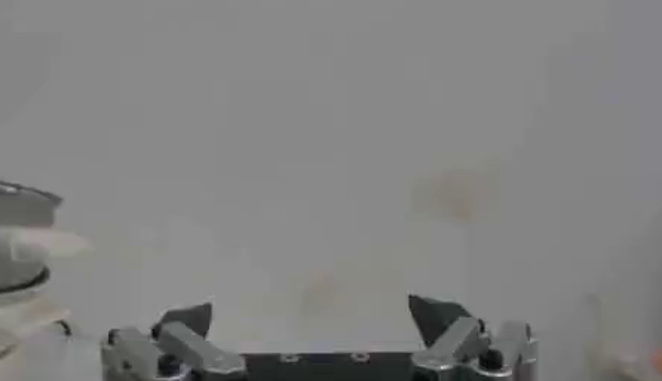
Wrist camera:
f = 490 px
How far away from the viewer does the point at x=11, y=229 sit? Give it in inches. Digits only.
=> 14
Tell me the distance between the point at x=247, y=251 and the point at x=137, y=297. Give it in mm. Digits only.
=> 182
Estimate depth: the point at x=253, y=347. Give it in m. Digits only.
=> 0.69
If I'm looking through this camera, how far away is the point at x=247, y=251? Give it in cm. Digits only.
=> 71
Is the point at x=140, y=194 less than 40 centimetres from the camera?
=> No
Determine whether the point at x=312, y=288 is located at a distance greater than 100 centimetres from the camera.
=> No
